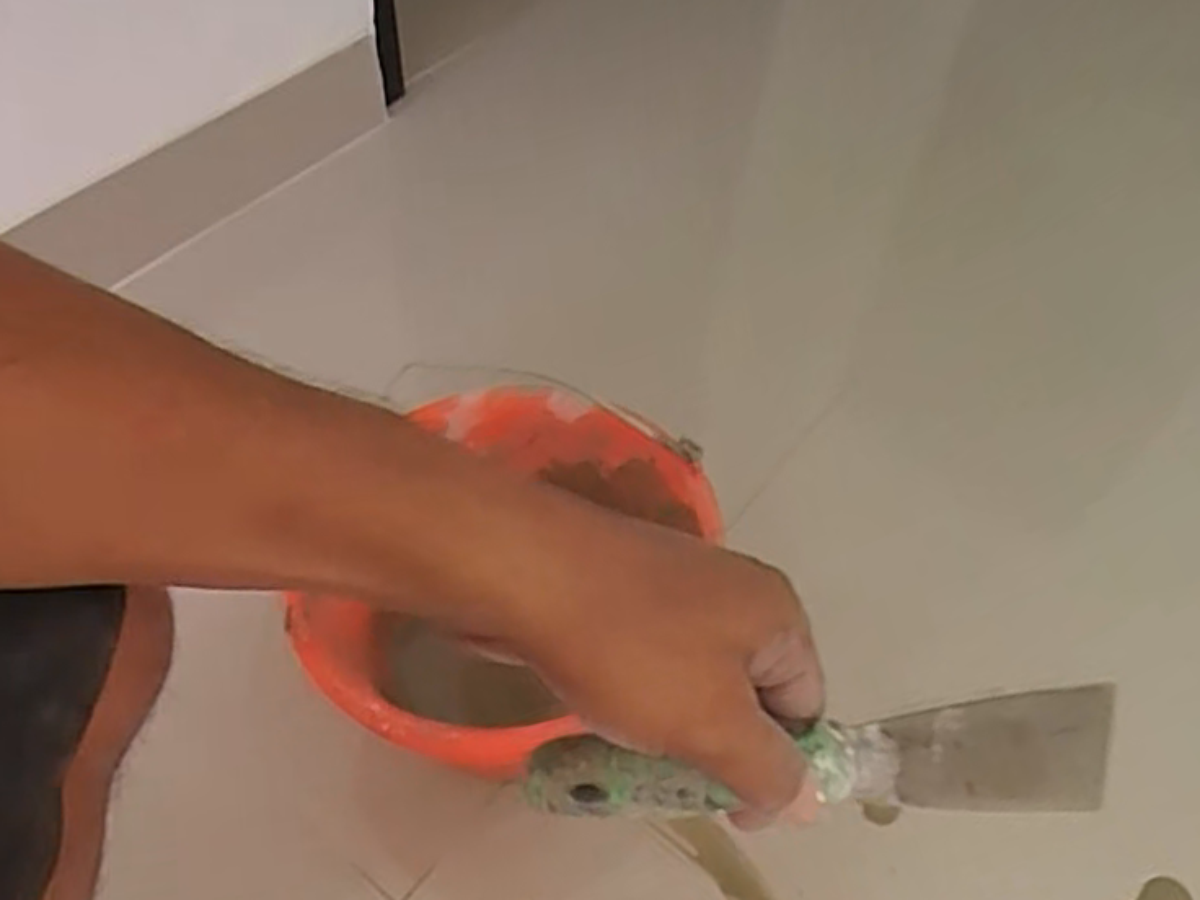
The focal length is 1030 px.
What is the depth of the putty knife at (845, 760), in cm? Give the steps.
Opposite edges: (530, 756), (1108, 745)
True size parallel to the image plane: about 19.7 cm
Apparent size = sqrt((1108 - 530)^2 + (756 - 745)^2) = 578 px
Distance from the camera = focal length * true size / apparent size = 1030 * 19.7 / 578 = 35.1 cm
